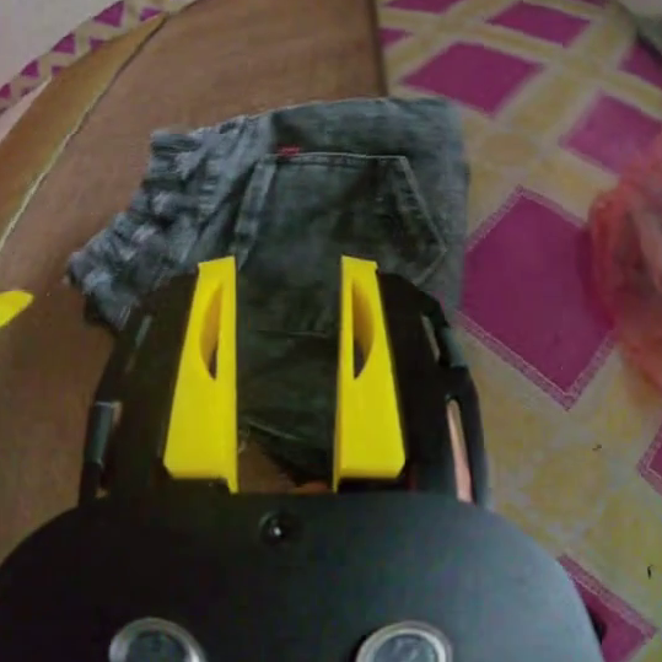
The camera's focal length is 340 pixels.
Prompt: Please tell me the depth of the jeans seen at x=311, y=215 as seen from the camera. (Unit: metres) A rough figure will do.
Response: 0.29 m.

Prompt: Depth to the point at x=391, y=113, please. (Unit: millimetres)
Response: 302 mm.

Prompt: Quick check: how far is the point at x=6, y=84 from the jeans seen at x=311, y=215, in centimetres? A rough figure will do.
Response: 313 cm.

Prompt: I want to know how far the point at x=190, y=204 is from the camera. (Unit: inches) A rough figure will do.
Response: 13 in.

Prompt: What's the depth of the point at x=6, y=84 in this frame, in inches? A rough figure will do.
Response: 55 in.

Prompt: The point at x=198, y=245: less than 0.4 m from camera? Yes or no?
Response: Yes.

